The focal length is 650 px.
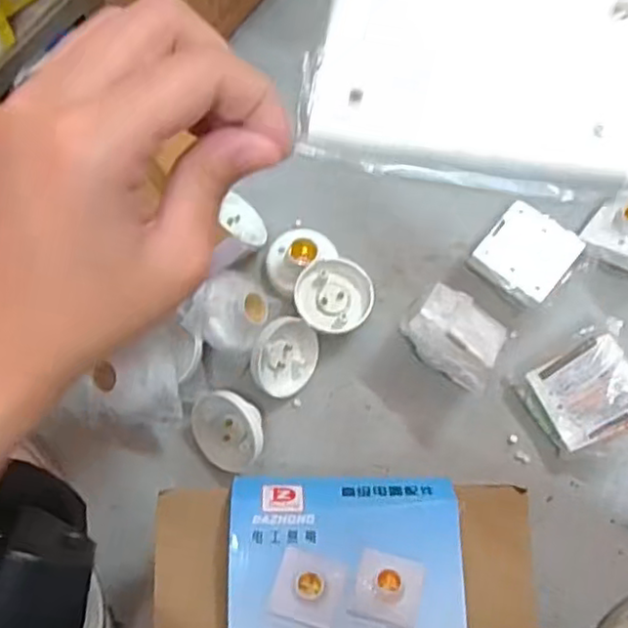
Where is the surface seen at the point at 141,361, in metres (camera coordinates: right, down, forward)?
(-0.164, 0.047, 0.607)

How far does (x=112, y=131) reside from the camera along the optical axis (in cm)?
15.4

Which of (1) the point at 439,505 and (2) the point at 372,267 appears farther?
(2) the point at 372,267

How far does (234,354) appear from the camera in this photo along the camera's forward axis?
0.632 metres

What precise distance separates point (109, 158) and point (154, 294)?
0.041 meters

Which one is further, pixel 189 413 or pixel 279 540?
pixel 189 413

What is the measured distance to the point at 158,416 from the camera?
62.0cm

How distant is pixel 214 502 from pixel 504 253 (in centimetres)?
38.4

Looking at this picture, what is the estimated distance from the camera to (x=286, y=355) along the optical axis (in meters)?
0.650

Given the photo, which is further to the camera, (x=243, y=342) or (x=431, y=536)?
(x=243, y=342)

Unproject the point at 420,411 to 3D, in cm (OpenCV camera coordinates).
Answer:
(10.7, 10.2, 66.7)

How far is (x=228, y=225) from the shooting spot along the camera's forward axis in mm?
678

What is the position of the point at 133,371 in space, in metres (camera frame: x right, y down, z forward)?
(-0.172, 0.056, 0.607)

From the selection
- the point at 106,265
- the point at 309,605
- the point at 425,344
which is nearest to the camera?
the point at 106,265

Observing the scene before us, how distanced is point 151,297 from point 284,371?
47.7cm

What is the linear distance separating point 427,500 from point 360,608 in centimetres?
10.1

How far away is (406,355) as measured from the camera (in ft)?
2.228

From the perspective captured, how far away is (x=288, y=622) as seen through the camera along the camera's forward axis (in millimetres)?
488

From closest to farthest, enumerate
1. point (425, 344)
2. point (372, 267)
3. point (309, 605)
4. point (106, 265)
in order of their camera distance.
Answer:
1. point (106, 265)
2. point (309, 605)
3. point (425, 344)
4. point (372, 267)

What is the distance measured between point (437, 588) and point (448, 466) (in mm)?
163

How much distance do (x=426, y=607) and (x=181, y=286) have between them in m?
0.409

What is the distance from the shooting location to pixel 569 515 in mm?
650

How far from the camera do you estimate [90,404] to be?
0.637m
